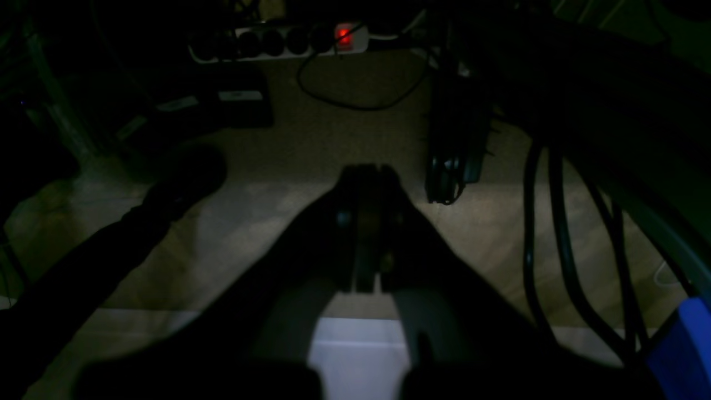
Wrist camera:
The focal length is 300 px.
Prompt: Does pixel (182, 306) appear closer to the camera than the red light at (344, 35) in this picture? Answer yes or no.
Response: no

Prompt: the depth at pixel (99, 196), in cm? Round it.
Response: ~84 centimeters

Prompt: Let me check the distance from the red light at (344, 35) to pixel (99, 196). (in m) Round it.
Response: ~0.83 meters

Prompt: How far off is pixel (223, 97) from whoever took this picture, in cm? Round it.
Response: ~61 centimeters

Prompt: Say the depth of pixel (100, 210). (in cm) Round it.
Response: ~87 centimeters

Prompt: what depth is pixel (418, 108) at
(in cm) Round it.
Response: ~65 centimeters

